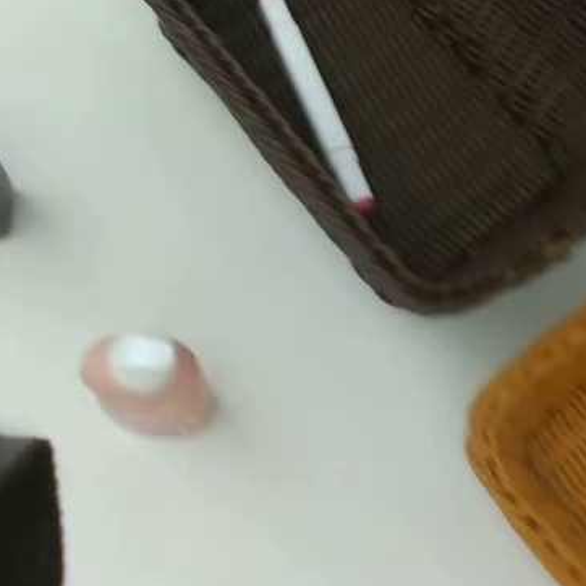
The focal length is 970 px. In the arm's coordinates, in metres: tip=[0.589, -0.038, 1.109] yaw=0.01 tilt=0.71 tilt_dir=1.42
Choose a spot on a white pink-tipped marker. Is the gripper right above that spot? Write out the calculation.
White pink-tipped marker: at (313, 93)
Spot straight below the gripper: (265, 535)
Offset right in the picture ≈ 0.020 m
Offset up in the picture ≈ 0.235 m
Picture right, in the arm's axes = (cos(yaw), sin(yaw)) = (cos(0.01), sin(0.01)) = (1.000, 0.010)
Picture up, in the arm's axes = (-sin(yaw), cos(yaw)) = (-0.010, 1.000)
Move = offset right × picture right + offset up × picture up = 0.020 × (1.000, 0.010) + 0.235 × (-0.010, 1.000) = (0.018, 0.235) m
New position = tip + move = (0.589, -0.038) + (0.018, 0.235) = (0.607, 0.197) m
Distance to move = √(0.018² + 0.235²) = 0.236 m
Lined up (within 0.02 m)? 0.236 ≥ 0.02, so no
